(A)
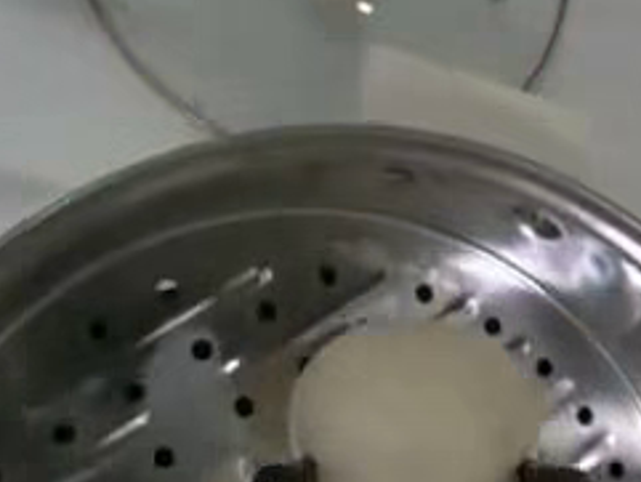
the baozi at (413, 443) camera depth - 223 millimetres.
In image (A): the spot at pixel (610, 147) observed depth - 502 millimetres.
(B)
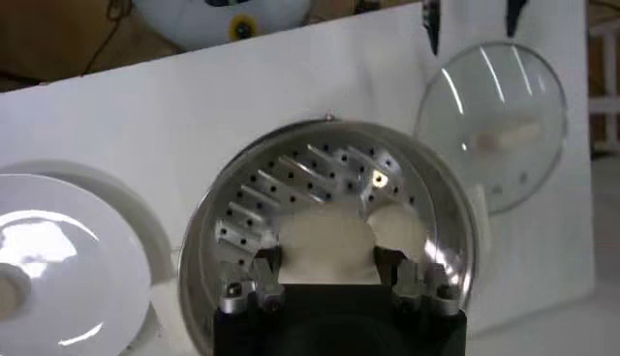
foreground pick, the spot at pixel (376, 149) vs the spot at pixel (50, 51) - The spot at pixel (376, 149).
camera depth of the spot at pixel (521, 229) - 588 millimetres.
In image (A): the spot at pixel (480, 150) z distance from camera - 247 millimetres.
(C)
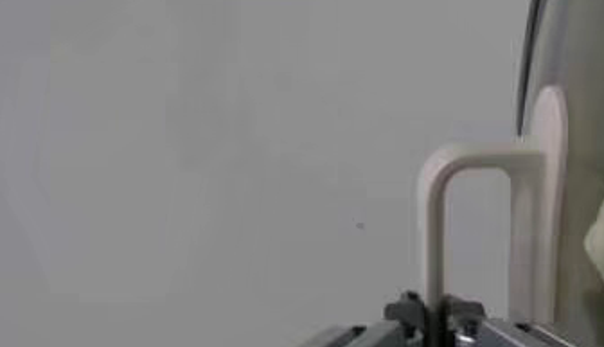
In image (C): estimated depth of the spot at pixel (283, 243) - 547 millimetres.
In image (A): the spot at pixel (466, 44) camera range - 489 millimetres.
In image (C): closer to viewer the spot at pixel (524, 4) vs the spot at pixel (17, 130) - The spot at pixel (524, 4).
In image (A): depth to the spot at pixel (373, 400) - 227 millimetres.
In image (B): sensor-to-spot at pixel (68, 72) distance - 1078 millimetres.
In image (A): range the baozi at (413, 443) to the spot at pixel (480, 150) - 84 millimetres.
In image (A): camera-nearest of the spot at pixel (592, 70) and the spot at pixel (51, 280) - The spot at pixel (51, 280).
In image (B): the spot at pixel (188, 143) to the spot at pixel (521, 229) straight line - 604 millimetres.
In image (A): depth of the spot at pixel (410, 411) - 226 millimetres.
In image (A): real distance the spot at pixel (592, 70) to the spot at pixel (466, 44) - 81 millimetres.
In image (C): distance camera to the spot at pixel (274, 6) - 515 millimetres.
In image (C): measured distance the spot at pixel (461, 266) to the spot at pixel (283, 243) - 164 millimetres.
